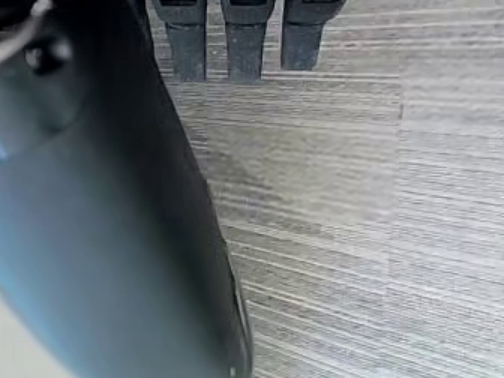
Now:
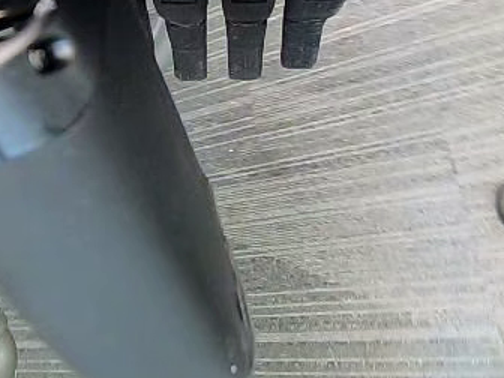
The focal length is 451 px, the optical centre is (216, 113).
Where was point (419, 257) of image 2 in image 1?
[344, 181]
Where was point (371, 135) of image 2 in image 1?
[338, 66]
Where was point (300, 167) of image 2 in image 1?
[269, 78]
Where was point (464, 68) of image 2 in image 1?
[443, 20]
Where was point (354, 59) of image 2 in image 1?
out of view
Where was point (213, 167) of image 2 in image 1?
hidden
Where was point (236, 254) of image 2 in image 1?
[195, 140]
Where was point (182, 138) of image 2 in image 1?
on the gripper
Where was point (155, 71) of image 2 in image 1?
on the gripper
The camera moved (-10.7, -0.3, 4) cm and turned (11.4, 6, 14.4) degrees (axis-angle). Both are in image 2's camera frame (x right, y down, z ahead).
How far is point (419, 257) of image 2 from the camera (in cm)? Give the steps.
Same point in image 1: (344, 181)
Lens distortion: small
With the camera's turn undone = (344, 181) rotated by (-11.4, -6, -14.4) degrees = (323, 243)
Shift in x = 323 − 419 = -96 px
Pixels from centre = 323 − 216 = 107 px
Depth = (focal length × move right − pixels from centre × move ahead) / shift = (451 × (-10.7) − 107 × 4) / (-96) = (-4825.7 − 428) / (-96) = -5253.7 / (-96) = 54.7 cm
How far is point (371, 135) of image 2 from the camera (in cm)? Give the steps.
Same point in image 1: (338, 66)
Lens distortion: small
With the camera's turn undone = (338, 66) rotated by (-11.4, -6, -14.4) degrees = (284, 133)
Shift in x = 284 − 371 = -87 px
Pixels from centre = 284 − 216 = 68 px
Depth = (focal length × move right − pixels from centre × move ahead) / shift = (451 × (-10.7) − 68 × 4) / (-87) = (-4825.7 − 272) / (-87) = -5097.7 / (-87) = 58.6 cm
